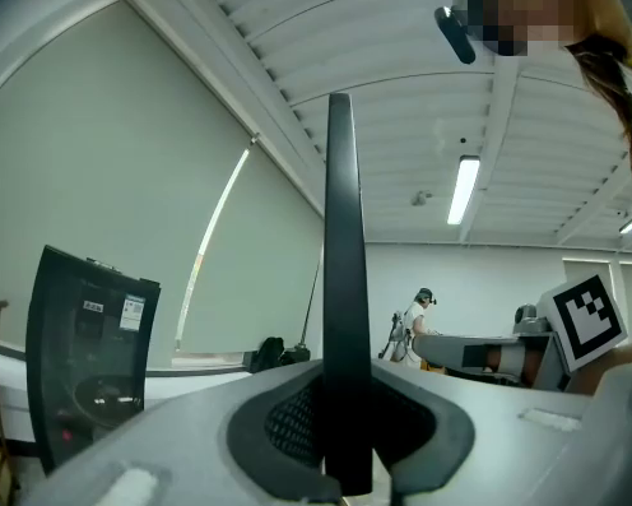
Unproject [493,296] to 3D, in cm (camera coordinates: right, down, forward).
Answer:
(290.2, 68.5, 234.4)

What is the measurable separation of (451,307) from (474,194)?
1860mm

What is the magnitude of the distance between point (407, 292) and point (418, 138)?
2.43m

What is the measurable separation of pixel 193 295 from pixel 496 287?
4.04 m

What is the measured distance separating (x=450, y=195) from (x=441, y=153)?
2.462 feet

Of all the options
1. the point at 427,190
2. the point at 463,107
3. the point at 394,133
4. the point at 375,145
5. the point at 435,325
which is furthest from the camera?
the point at 435,325

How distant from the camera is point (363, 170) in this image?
229.3 cm

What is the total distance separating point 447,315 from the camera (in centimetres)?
261.5

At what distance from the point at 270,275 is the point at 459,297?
295.3cm

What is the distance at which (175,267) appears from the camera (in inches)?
46.22

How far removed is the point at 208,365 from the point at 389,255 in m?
3.27

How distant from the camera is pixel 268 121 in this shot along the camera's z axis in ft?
5.48

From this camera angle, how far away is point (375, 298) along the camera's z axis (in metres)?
3.28

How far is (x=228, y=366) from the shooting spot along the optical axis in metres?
1.60

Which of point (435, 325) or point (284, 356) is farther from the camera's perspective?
point (435, 325)

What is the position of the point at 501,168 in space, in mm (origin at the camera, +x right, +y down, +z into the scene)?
(2033, -997, 1501)

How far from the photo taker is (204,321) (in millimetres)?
1342

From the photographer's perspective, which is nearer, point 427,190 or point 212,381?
point 212,381

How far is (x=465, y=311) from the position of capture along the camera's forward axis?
2494mm

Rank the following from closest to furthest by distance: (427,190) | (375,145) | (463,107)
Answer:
1. (463,107)
2. (375,145)
3. (427,190)

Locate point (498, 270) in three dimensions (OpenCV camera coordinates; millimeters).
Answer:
(3106, 265, 2440)

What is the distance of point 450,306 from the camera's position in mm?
2650

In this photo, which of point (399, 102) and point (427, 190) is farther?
point (427, 190)
